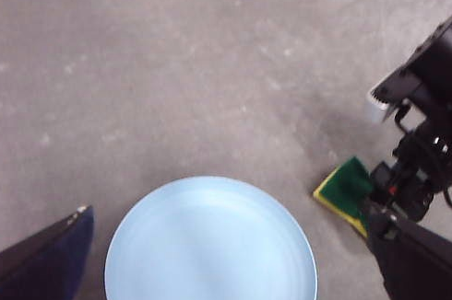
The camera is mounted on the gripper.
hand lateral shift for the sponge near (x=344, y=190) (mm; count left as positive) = -131
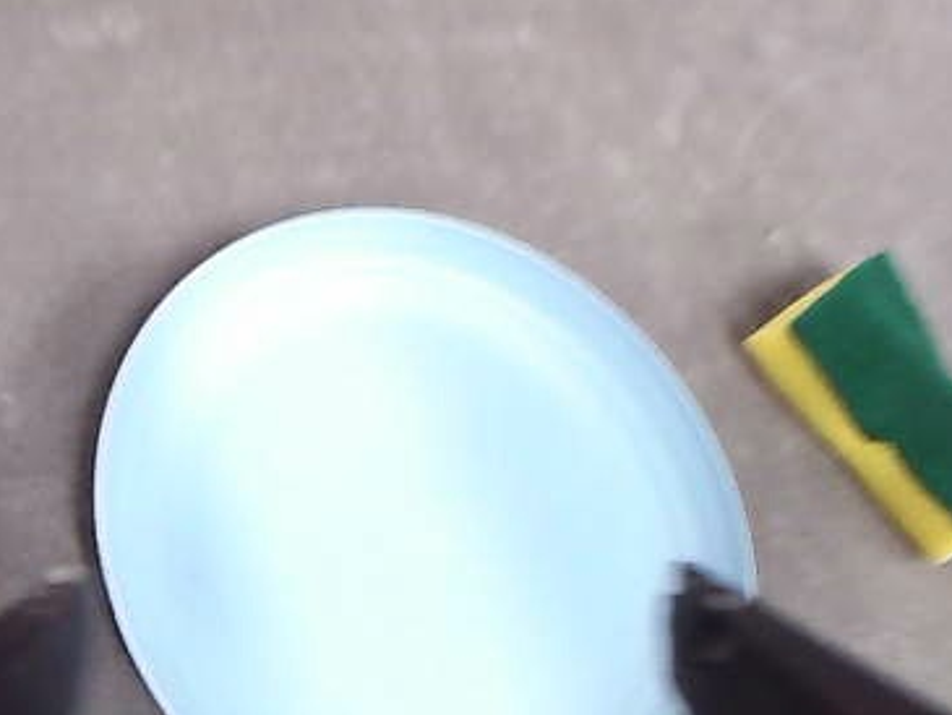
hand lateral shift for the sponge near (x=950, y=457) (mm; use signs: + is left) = -197
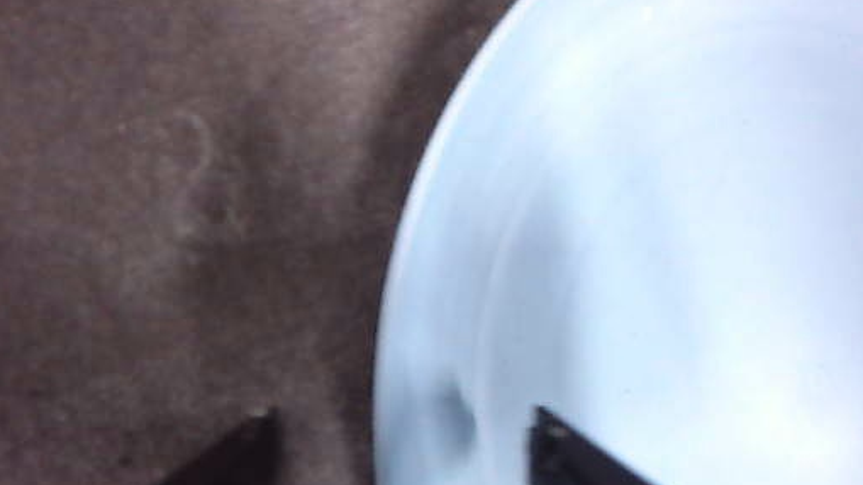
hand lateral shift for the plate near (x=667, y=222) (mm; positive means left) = -55
